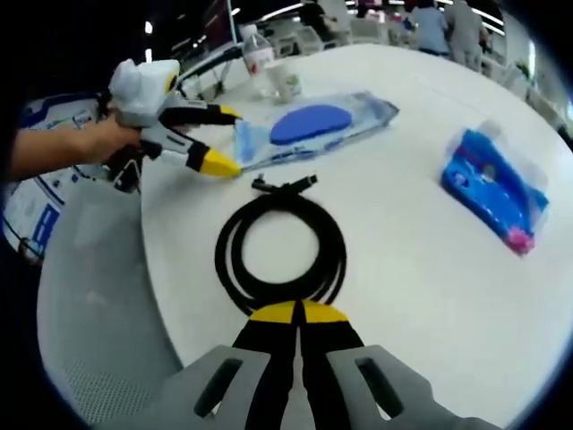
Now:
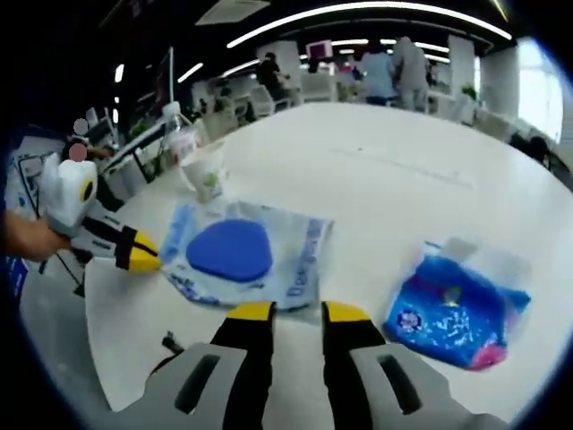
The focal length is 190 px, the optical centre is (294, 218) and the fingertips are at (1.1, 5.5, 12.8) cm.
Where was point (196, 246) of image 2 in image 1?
[282, 125]
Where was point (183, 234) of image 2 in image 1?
[264, 126]
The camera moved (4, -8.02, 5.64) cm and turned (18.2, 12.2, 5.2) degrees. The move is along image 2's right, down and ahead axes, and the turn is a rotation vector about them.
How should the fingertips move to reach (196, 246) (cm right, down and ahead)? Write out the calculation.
Same point in image 1: (282, 125)
Lens distortion: too large to triangulate
Estimated depth ≈ 20.4 cm
Right of the camera ≈ -11.8 cm
Down from the camera ≈ 3.4 cm
Offset = (right, down, depth) - fingertips = (-11.8, 3.4, 20.4) - (1.1, 5.5, 12.8) = (-12.9, -2.1, 7.6) cm
Is that point where the fingertips would close? no
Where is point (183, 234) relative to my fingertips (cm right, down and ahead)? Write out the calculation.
Same point in image 1: (264, 126)
Lens distortion: too large to triangulate
Estimated depth ≈ 22.4 cm
Right of the camera ≈ -15.1 cm
Down from the camera ≈ 2.1 cm
Offset = (right, down, depth) - fingertips = (-15.1, 2.1, 22.4) - (1.1, 5.5, 12.8) = (-16.2, -3.4, 9.6) cm
Is that point where the fingertips would close? no
